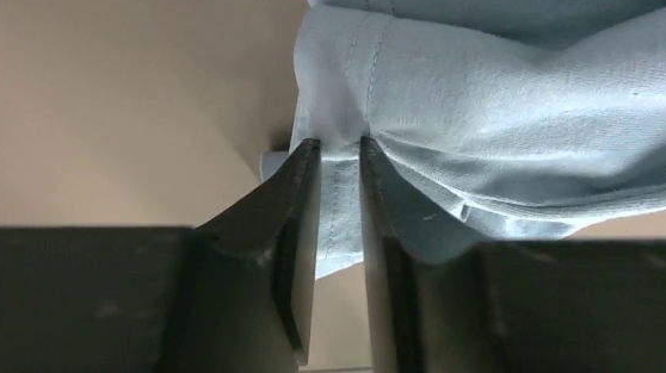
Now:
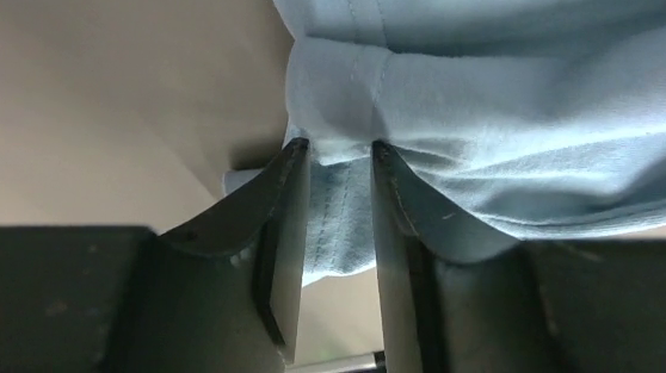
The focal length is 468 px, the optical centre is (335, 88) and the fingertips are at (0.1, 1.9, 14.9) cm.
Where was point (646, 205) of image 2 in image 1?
[646, 188]
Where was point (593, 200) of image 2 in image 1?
[592, 182]
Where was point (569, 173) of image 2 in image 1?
[567, 151]
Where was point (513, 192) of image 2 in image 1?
[513, 173]
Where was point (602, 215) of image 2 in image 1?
[601, 196]
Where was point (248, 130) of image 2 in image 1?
[283, 112]
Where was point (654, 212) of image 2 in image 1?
[654, 195]
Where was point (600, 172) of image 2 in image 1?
[598, 150]
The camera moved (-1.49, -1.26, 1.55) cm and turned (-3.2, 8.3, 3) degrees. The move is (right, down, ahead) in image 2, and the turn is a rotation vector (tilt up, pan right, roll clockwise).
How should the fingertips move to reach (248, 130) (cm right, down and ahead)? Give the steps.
Match in image 1: (283, 112)
Lens distortion: small
With the camera's turn undone = (283, 112) rotated by (3.2, -8.3, -3) degrees = (214, 91)
Disparity in y = 91 - 130 = -39 px
Pixels from centre = 91 - 88 = 3 px
Depth = (focal length × move down - pixels from centre × move ahead) / disparity = (468 × (-1.26) - 3 × 1.55) / (-39) = (-589.68 - 4.65) / (-39) = -594.33 / (-39) = 15.2 cm
Right of the camera = (x - centre x) × depth / focal length = (248 - 335) × 15.2 / 468 = -2.8 cm
Down from the camera = (y - centre y) × depth / focal length = (130 - 88) × 15.2 / 468 = 1.4 cm
Offset = (right, down, depth) - fingertips = (-2.8, 1.4, 15.2) - (0.1, 1.9, 14.9) = (-2.9, -0.5, 0.3) cm
Between the fingers? maybe
